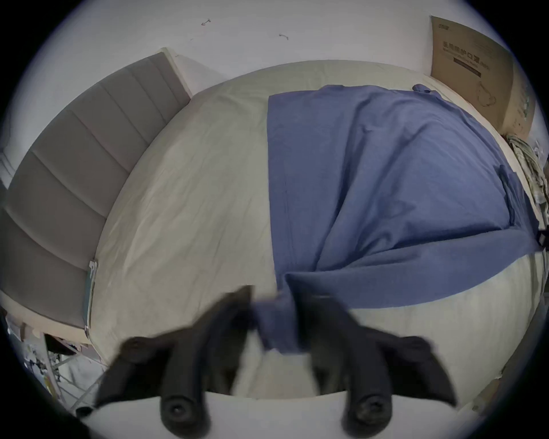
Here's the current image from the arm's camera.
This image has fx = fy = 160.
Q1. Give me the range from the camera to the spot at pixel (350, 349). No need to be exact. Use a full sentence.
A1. The spot at pixel (350, 349) has a depth from the camera of 4 cm.

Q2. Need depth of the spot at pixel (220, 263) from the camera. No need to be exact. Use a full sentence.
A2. In this image, the depth of the spot at pixel (220, 263) is roughly 15 cm.

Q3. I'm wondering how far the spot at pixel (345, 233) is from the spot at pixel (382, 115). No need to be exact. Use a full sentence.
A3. The segment joining the spot at pixel (382, 115) and the spot at pixel (345, 233) has a length of 24 cm.

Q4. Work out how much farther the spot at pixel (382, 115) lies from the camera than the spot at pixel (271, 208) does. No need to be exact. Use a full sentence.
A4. The extra depth of the spot at pixel (382, 115) over the spot at pixel (271, 208) is 4 cm.

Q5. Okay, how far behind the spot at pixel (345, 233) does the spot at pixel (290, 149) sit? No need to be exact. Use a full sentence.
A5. Along the viewing axis, the spot at pixel (290, 149) lies beyond the spot at pixel (345, 233) by 7 cm.

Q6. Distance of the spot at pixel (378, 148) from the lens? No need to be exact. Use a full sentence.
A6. The spot at pixel (378, 148) sits 16 cm from the camera.

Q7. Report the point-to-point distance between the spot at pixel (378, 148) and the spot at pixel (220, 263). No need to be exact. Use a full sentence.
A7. Going straight from the spot at pixel (378, 148) to the spot at pixel (220, 263) covers 23 cm.

